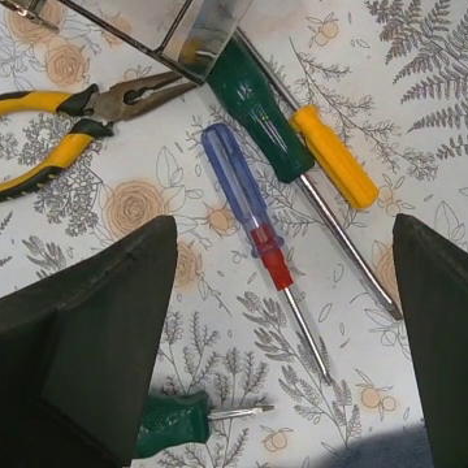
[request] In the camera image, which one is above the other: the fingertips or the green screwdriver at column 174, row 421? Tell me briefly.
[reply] In the camera image, the fingertips are above the green screwdriver at column 174, row 421.
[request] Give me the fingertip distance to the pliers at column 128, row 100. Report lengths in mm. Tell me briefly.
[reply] 203 millimeters away.
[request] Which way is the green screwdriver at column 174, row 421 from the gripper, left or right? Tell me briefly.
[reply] Left, that's it.
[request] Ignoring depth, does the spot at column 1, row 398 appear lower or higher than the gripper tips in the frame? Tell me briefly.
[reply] The spot at column 1, row 398 is lower in the frame.
